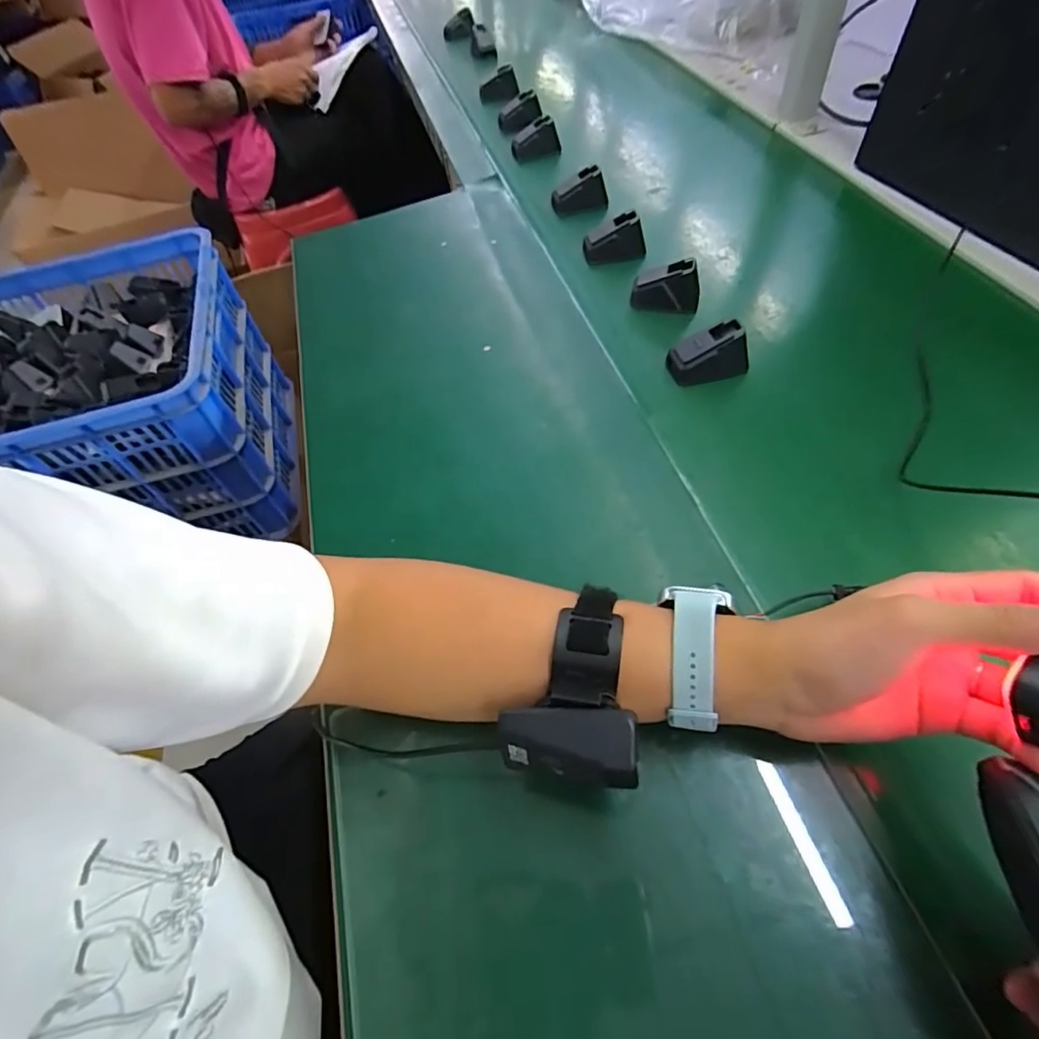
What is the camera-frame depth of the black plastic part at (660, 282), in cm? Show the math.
Edges: (631, 289), (700, 288)
Actual size parallel to the image plane ~ 6.9 cm
Apparent size = sqrt((700 - 631)**2 + (289 - 288)**2) = 69 px
Focal length ~ 540 px
Depth = focal length * actual size / apparent size = 540 * 6.9 / 69 = 54.0 cm
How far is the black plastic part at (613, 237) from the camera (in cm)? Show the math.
Edges: (582, 246), (643, 233)
Actual size parallel to the image plane ~ 7.0 cm
Apparent size = sqrt((643 - 582)**2 + (246 - 233)**2) = 62 px
Depth = focal length * actual size / apparent size = 540 * 7.0 / 62 = 61.0 cm
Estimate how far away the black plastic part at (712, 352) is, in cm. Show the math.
Edges: (665, 365), (747, 345)
Actual size parallel to the image plane ~ 7.5 cm
Apparent size = sqrt((747 - 665)**2 + (365 - 345)**2) = 84 px
Depth = focal length * actual size / apparent size = 540 * 7.5 / 84 = 48.2 cm
